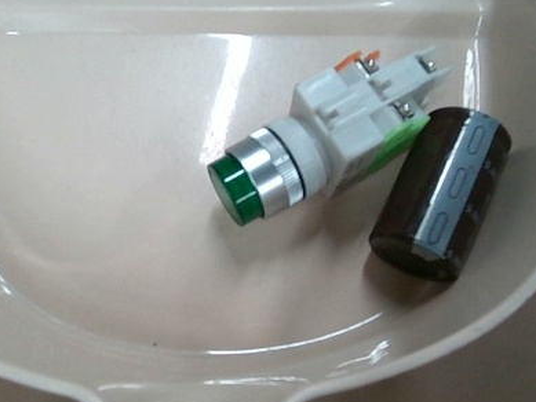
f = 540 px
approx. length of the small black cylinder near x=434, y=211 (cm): 6
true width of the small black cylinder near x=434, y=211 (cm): 3
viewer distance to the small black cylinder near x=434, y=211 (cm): 17
